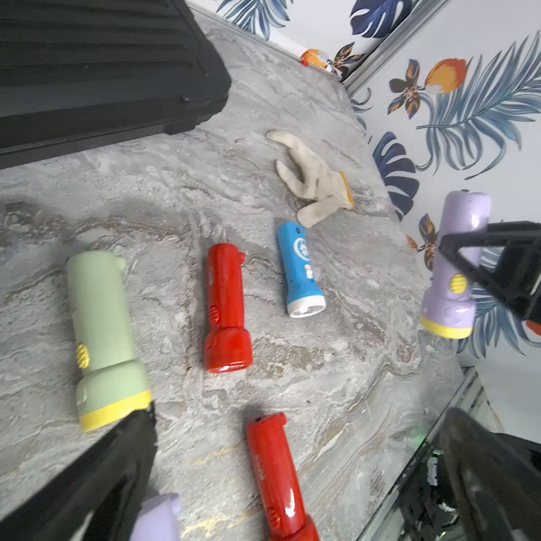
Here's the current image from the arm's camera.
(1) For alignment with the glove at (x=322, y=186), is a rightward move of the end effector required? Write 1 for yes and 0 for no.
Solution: 1
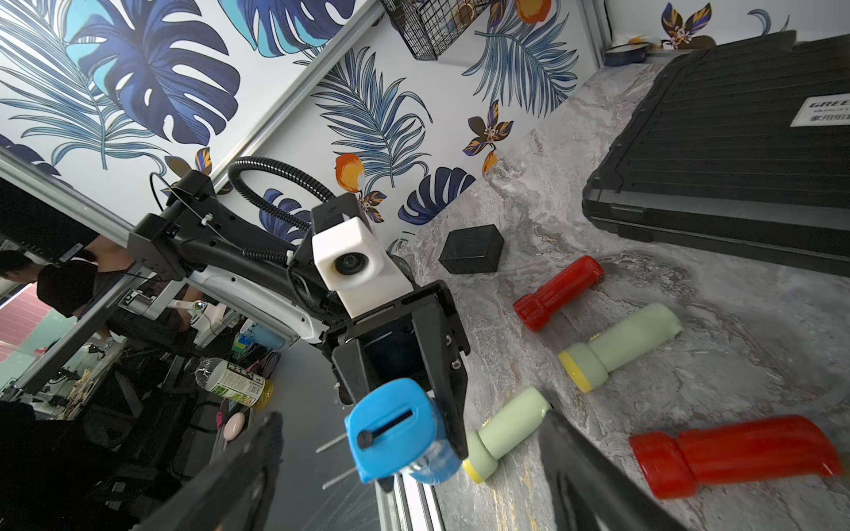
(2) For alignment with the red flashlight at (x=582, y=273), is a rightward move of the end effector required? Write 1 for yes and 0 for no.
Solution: 1
